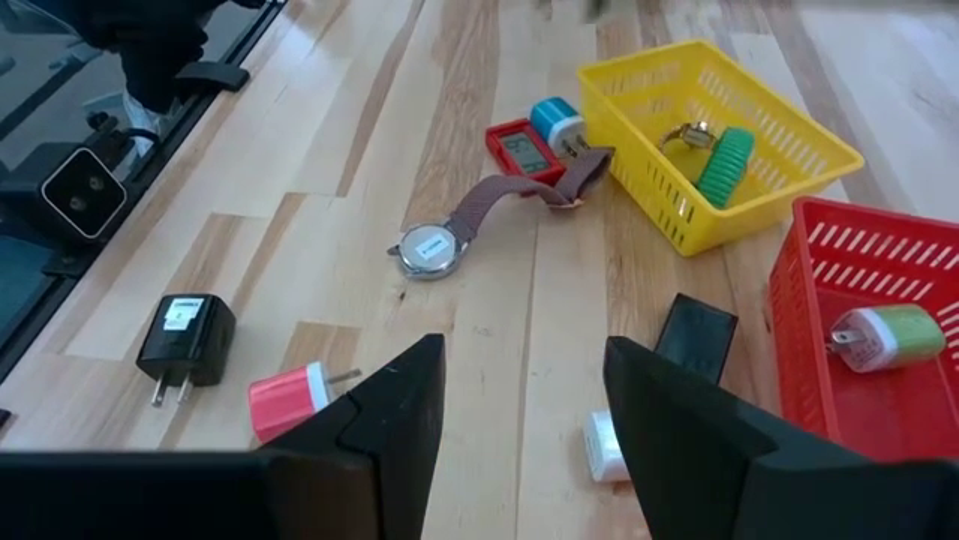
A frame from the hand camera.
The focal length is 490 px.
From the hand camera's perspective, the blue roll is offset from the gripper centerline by 1.3 in up.
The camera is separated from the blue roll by 13.6 in.
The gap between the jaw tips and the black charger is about 7.9 in.
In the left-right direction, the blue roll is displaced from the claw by 1.6 in to the right.
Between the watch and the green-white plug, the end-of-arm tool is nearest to the watch.
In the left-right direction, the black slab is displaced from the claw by 4.1 in to the right.
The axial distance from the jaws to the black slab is 5.3 in.
